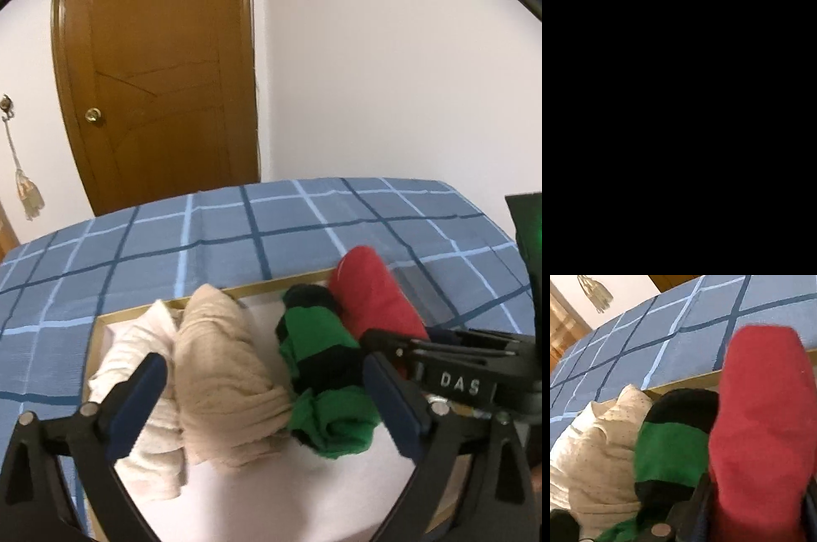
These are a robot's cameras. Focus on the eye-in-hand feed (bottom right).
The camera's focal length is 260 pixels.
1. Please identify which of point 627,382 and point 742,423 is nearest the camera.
Going with point 742,423.
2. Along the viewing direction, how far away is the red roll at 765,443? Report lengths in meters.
0.096 m.
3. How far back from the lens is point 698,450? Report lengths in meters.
It's about 0.145 m away.
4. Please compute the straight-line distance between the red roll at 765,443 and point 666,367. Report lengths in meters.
Roughly 0.217 m.
